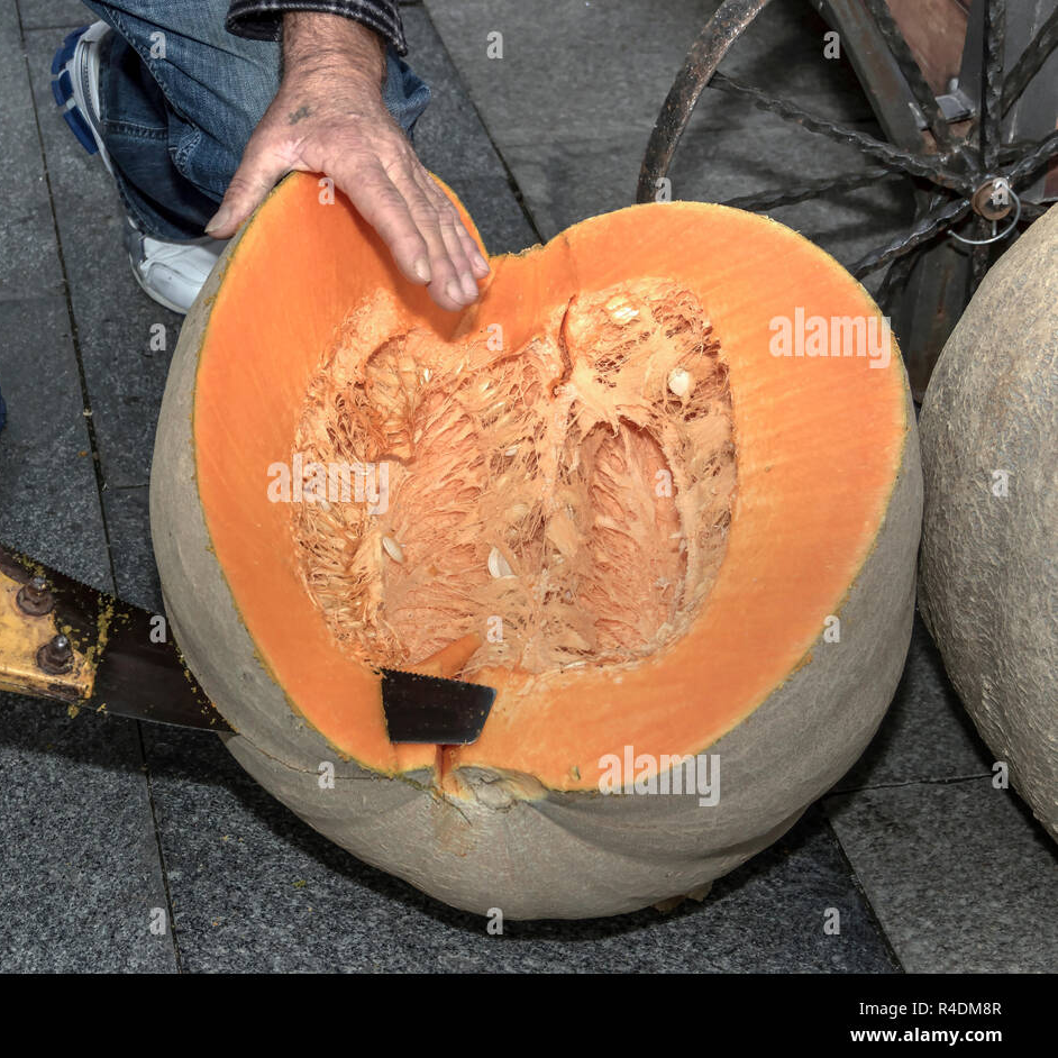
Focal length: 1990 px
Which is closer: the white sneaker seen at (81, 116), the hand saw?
the hand saw

